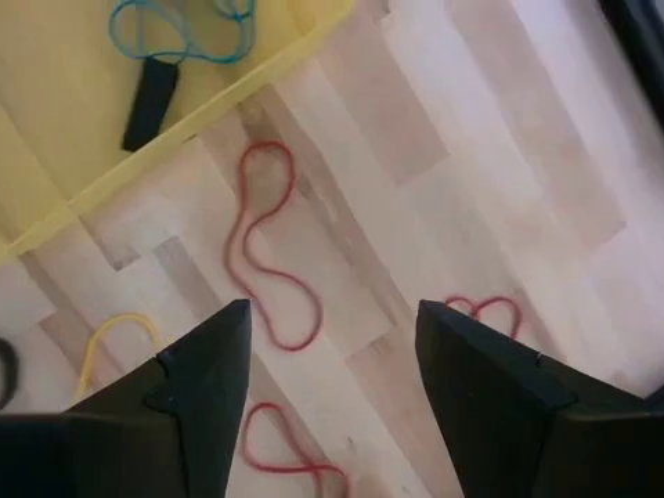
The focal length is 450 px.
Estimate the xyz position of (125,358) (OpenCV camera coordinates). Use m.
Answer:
(-0.129, 0.069, 0.272)

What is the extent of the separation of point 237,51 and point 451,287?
0.204 metres

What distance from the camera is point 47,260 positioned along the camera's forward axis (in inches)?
10.21

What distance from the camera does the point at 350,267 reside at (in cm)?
29.4

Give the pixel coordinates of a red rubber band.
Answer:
[259, 267]

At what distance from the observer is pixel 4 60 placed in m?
0.246

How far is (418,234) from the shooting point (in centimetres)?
30.1

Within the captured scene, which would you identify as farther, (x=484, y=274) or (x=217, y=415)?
(x=484, y=274)

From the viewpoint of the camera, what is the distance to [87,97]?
0.256m

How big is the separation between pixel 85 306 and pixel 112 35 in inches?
6.45

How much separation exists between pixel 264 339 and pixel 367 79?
178 millimetres

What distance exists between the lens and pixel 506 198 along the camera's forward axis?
1.017ft

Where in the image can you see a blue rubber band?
[184,28]

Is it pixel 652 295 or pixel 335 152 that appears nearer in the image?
pixel 335 152

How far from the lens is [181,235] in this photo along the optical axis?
273 millimetres

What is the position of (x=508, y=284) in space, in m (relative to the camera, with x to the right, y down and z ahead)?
(0.119, 0.024, 0.315)

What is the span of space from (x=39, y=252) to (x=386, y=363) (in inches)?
9.05

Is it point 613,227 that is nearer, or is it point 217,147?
point 217,147

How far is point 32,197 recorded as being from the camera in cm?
25.4
